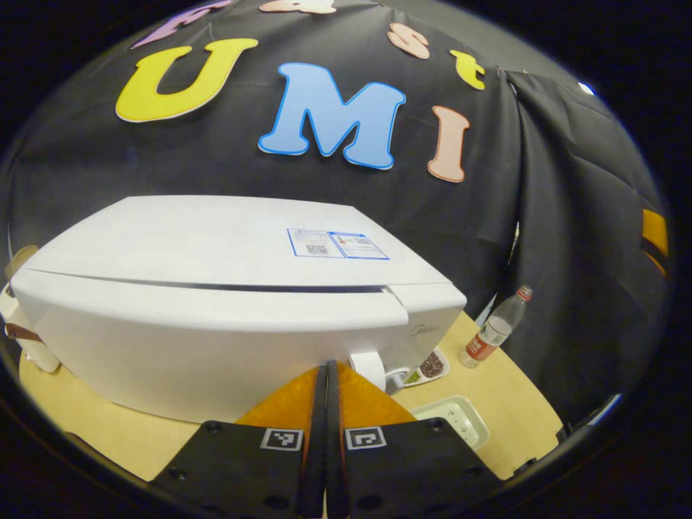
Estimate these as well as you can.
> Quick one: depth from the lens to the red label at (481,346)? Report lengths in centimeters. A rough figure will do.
Around 37 centimeters
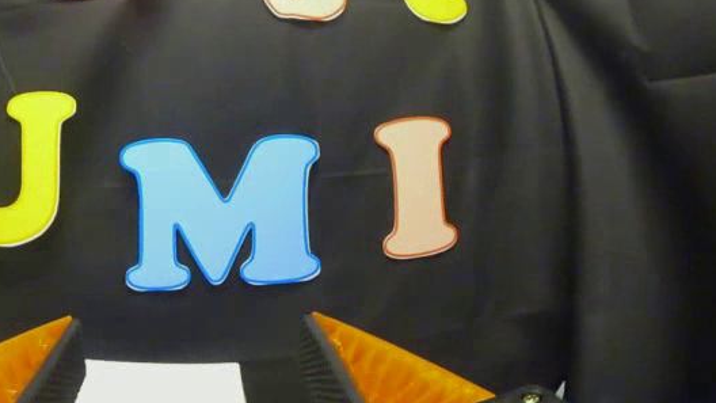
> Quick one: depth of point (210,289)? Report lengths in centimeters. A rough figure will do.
Around 70 centimeters
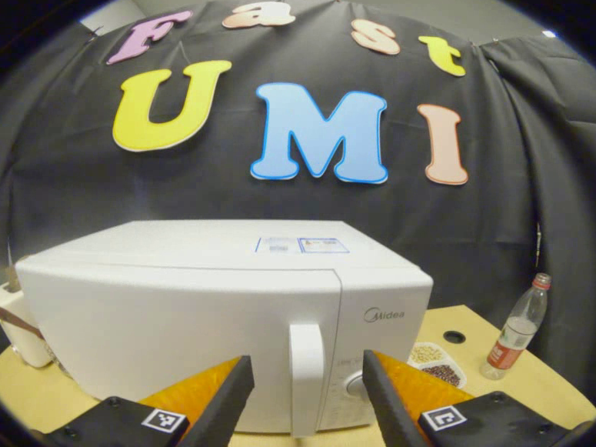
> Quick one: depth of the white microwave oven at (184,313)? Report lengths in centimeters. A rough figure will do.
Around 15 centimeters
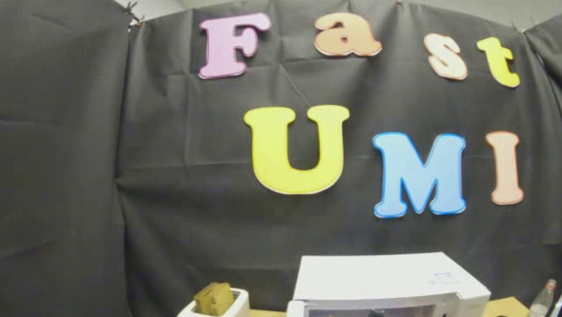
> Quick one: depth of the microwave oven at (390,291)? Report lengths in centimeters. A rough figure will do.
Around 47 centimeters
